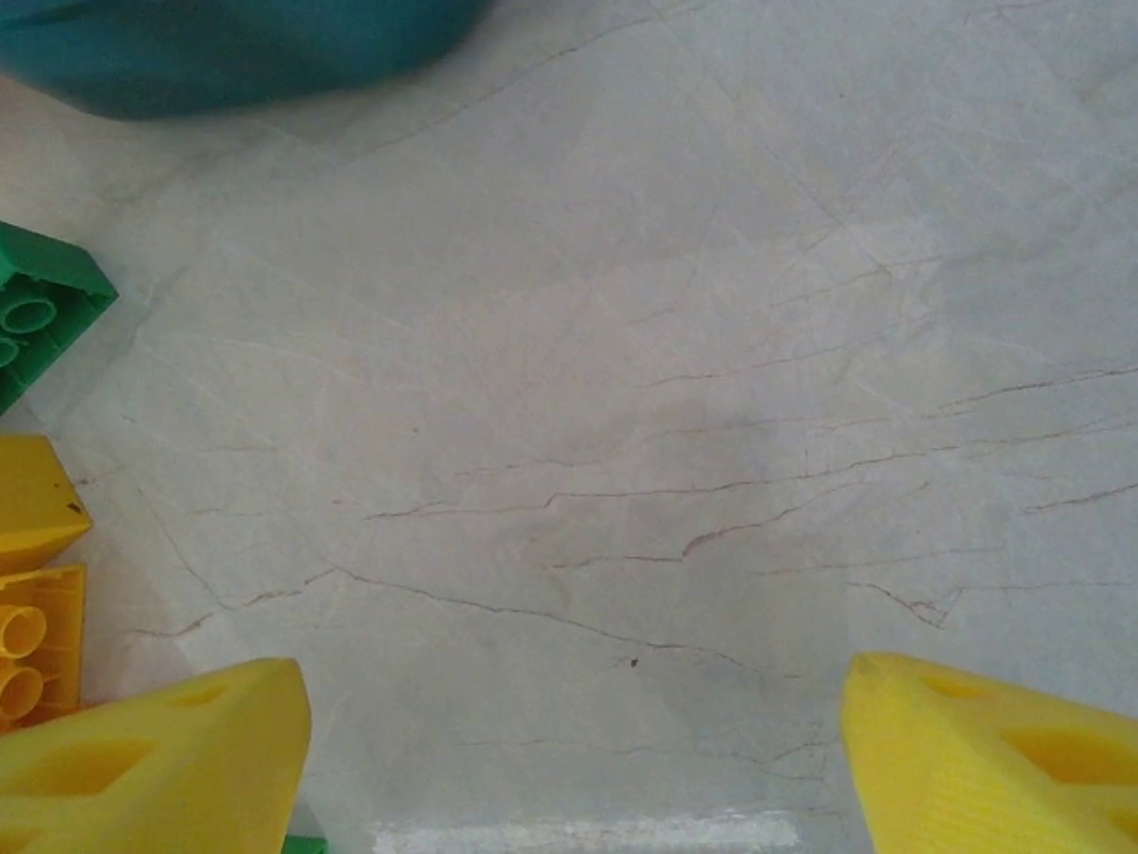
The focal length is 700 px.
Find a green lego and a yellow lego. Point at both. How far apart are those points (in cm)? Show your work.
Green lego: pixel (54, 285), depth ~ 19.2 cm
Yellow lego: pixel (45, 516), depth ~ 18.5 cm
Gap in the image plane ~ 6.3 cm
Depth gap = 19.2 - 18.5 = 0.7 cm
Distance = sqrt(gap in the image plane**2 + depth gap**2) = sqrt(6.3**2 + 0.7**2) = 6.3 cm
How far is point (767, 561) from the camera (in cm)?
16.2
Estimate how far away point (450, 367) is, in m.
0.179
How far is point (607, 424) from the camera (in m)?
0.170
